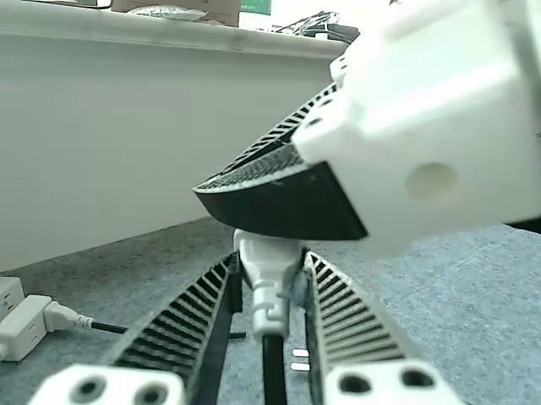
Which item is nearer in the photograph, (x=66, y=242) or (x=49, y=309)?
(x=49, y=309)

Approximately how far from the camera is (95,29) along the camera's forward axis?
0.402m

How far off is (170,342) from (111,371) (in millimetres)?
16

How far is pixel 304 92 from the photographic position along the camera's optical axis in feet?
2.122

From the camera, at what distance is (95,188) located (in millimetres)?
457

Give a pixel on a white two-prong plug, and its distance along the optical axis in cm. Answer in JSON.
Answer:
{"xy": [269, 295], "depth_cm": 11.6}

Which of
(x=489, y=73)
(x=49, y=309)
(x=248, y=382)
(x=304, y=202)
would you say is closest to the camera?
(x=489, y=73)

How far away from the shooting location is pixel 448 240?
550 mm

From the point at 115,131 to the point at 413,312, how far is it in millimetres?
386

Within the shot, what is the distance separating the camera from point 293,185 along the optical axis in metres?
0.096

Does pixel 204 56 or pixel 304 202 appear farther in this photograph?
pixel 204 56

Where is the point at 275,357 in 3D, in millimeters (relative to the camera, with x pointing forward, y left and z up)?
(106, -2, -43)

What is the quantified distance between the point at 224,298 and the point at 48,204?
396 millimetres

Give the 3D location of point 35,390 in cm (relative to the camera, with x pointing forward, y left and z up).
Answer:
(26.9, 16.6, -13.3)

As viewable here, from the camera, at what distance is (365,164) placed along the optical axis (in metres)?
0.086

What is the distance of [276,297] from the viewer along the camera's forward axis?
0.116 m

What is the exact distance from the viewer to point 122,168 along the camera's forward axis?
0.472 meters

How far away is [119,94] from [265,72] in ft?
0.739
